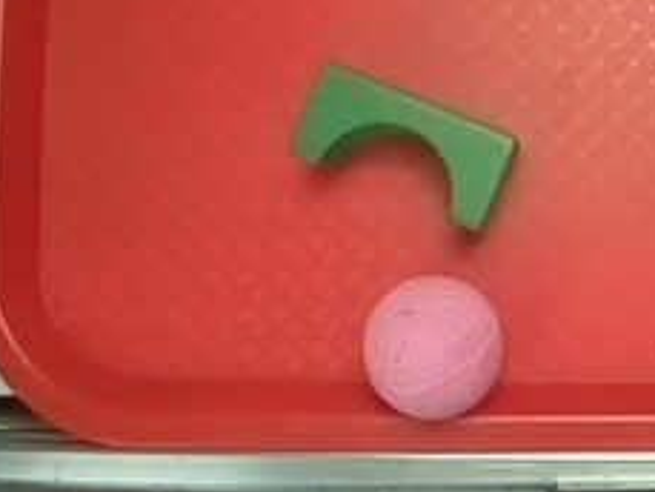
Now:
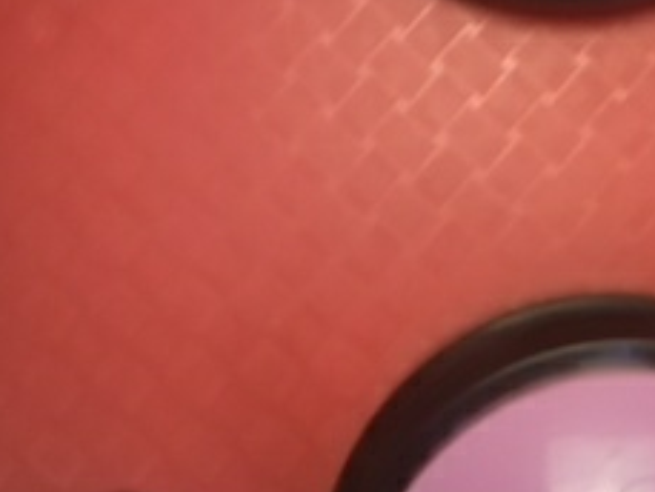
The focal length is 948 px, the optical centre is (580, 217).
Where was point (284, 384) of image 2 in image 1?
out of view
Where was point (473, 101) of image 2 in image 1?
out of view
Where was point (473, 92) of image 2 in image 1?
out of view
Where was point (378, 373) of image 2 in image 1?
out of view
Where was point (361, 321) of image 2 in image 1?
out of view
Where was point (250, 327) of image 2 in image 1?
out of view
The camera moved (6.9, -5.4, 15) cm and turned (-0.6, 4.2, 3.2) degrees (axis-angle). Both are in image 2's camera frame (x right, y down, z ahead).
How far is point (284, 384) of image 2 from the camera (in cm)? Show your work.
In image 1: out of view, so can't triangulate
Depth ≈ 14.1 cm
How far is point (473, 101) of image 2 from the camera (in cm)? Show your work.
In image 1: out of view, so can't triangulate
Depth ≈ 14.6 cm
